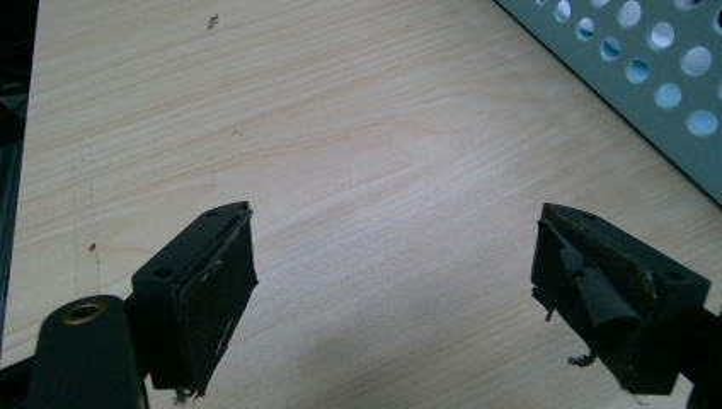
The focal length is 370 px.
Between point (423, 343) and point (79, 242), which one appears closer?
point (423, 343)

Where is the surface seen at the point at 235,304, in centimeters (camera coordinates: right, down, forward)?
(-3.0, 2.4, 8.8)

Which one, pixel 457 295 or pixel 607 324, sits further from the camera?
pixel 457 295

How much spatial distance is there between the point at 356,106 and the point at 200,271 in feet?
0.43

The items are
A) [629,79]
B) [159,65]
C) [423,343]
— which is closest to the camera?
[423,343]

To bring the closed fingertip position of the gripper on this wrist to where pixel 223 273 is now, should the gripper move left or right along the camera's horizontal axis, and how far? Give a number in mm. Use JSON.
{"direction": "left", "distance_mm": 40}

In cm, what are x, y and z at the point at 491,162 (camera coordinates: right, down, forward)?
(5.6, -1.8, 16.0)

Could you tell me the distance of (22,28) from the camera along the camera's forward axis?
3.884ft

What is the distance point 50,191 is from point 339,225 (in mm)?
143

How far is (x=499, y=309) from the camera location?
130 millimetres

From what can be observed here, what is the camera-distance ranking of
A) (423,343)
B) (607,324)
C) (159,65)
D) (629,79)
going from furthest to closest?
(159,65) > (629,79) > (423,343) > (607,324)

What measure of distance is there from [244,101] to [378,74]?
2.83 inches

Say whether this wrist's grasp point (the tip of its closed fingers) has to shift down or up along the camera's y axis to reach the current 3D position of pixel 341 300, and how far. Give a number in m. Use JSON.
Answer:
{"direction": "down", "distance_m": 0.028}

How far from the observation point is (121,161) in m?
0.18

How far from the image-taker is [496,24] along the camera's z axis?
0.20m

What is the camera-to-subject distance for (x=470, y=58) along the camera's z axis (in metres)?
0.19

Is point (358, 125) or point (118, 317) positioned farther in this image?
point (358, 125)

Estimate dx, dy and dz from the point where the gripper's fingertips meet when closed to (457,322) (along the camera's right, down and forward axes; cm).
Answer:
(2.4, 3.4, 1.6)

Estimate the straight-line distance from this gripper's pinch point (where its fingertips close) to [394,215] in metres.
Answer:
0.04

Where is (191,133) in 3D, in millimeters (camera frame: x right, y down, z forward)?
(-85, -36, 185)

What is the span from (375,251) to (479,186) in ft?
0.17

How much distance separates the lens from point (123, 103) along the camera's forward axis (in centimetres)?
20.2

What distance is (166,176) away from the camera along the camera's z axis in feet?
0.57

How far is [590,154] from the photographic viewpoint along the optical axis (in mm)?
158

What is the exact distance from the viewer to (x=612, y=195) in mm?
147

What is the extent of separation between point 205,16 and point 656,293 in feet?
0.87

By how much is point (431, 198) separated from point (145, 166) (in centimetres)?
13.7
